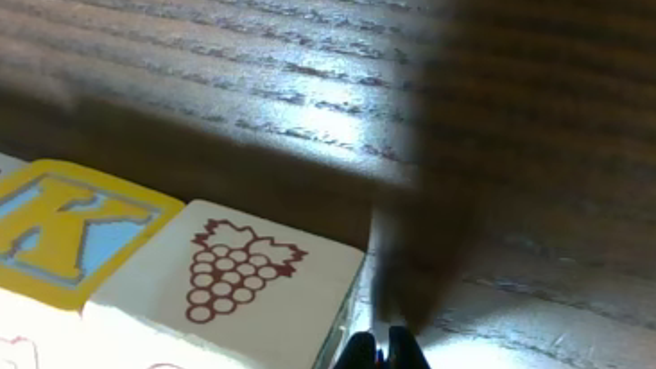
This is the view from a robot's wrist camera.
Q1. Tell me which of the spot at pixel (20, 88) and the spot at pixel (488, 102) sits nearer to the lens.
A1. spot at pixel (488, 102)

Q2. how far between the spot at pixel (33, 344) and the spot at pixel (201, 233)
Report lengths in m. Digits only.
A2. 0.027

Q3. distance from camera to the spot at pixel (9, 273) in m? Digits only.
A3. 0.085

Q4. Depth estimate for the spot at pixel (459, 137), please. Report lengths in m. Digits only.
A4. 0.081

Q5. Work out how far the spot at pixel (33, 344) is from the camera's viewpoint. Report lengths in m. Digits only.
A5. 0.085

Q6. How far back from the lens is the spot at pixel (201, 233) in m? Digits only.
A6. 0.093

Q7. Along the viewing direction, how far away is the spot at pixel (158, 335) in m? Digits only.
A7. 0.078

